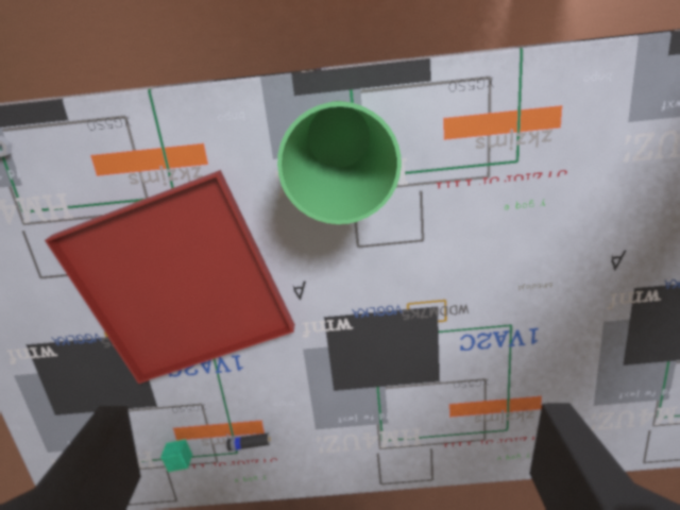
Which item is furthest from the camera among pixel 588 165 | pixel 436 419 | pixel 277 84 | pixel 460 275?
pixel 436 419

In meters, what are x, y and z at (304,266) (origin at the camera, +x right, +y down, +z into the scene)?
(-0.036, 0.011, 0.520)

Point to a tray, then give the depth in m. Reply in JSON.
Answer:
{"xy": [174, 278], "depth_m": 0.521}

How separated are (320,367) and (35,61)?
92.6 centimetres

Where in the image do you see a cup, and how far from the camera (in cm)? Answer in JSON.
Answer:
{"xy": [339, 163], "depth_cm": 47.4}

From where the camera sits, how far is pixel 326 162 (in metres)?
0.473

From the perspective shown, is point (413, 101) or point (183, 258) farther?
point (183, 258)

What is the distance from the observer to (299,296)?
53.4 centimetres

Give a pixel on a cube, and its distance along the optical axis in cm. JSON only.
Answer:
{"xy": [176, 455], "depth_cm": 58.8}

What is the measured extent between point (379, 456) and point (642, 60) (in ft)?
1.633

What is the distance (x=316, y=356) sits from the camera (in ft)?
1.852

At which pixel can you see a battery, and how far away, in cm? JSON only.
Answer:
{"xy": [248, 442], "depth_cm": 59.7}

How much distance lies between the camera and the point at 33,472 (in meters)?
0.630

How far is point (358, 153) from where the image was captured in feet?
1.542

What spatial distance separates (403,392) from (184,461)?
265mm

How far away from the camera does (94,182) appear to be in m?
0.483

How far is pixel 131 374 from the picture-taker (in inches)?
22.54

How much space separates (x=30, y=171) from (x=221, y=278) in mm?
201

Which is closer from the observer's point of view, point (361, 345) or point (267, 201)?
point (267, 201)

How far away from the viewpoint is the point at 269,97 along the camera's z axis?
453 mm

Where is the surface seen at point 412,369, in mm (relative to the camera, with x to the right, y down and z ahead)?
(81, 127, 572)
